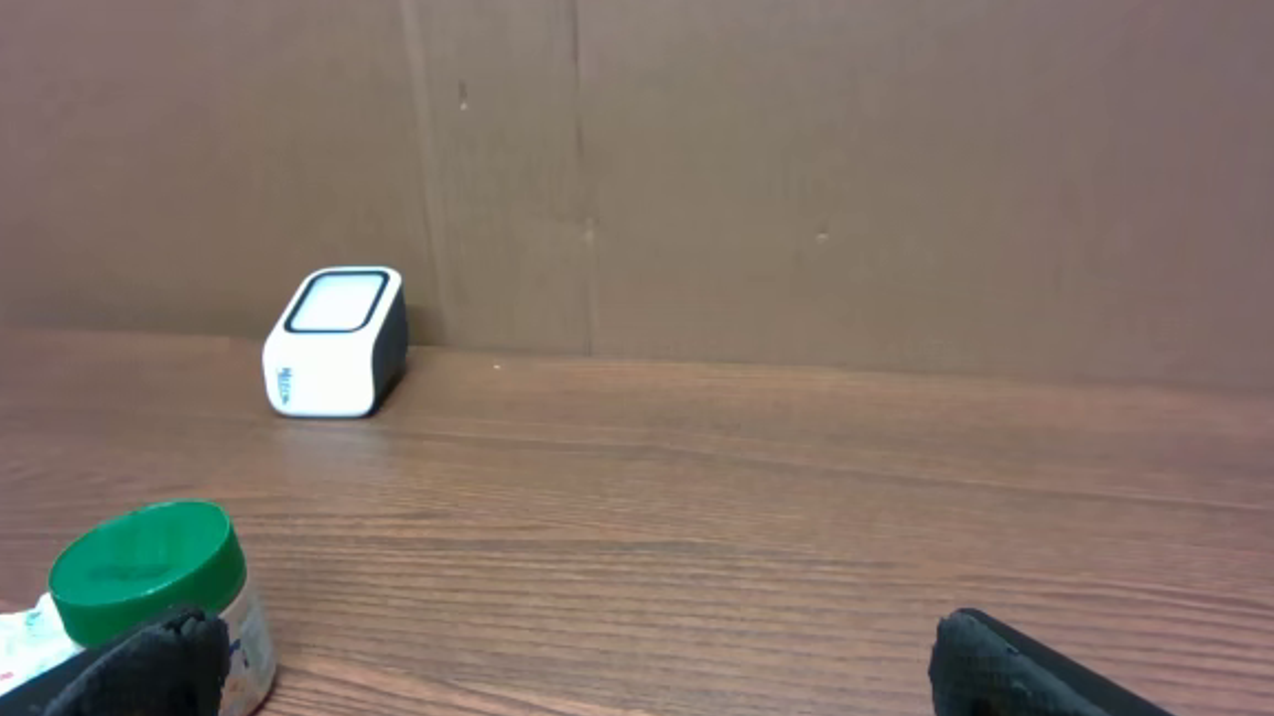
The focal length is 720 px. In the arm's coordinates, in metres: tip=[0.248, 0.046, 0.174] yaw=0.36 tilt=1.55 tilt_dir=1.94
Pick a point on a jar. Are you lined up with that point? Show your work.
Jar: pixel (155, 560)
Where the gripper would land if lowered vertically: below the picture
Gap right in the picture ≈ -0.178 m
Gap up in the picture ≈ 0.147 m
Picture right, in the arm's axes = (cos(yaw), sin(yaw)) = (cos(0.36), sin(0.36)) = (0.936, 0.352)
Picture up, in the arm's axes = (-sin(yaw), cos(yaw)) = (-0.352, 0.936)
Move = gap right × picture right + gap up × picture up = -0.178 × (0.936, 0.352) + 0.147 × (-0.352, 0.936) = (-0.218, 0.075) m
New position = tip + move = (0.248, 0.046) + (-0.218, 0.075) = (0.030, 0.121) m
Distance to move = √((-0.218)² + 0.075²) = 0.231 m
Lined up (within 0.02 m)? 0.231 ≥ 0.02, so no
